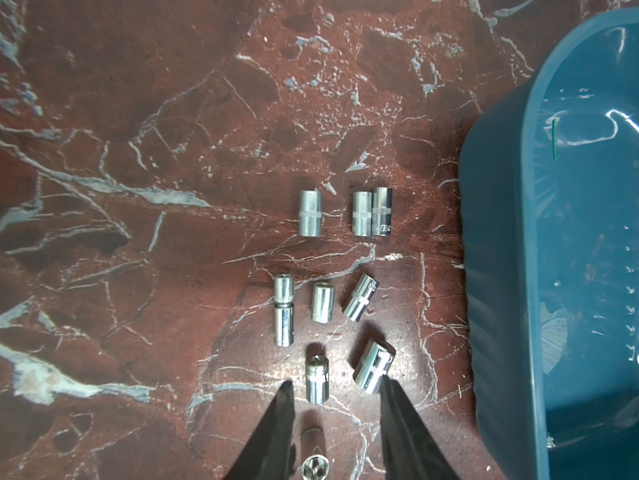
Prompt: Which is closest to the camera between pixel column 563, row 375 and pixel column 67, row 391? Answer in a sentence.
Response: Of pixel column 563, row 375 and pixel column 67, row 391, the lower depth value goes to pixel column 67, row 391.

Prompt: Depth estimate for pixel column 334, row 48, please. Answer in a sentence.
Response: By my estimate, pixel column 334, row 48 is 0.152 m from the camera.

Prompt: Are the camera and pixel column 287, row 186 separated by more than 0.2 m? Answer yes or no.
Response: No.

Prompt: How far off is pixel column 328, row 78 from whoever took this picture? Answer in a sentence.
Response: The distance from the camera to pixel column 328, row 78 is 0.152 m.

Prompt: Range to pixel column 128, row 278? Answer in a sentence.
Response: The range from the camera to pixel column 128, row 278 is 0.153 m.

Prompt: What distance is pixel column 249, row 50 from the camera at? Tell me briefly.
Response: The camera depth at pixel column 249, row 50 is 0.148 m.

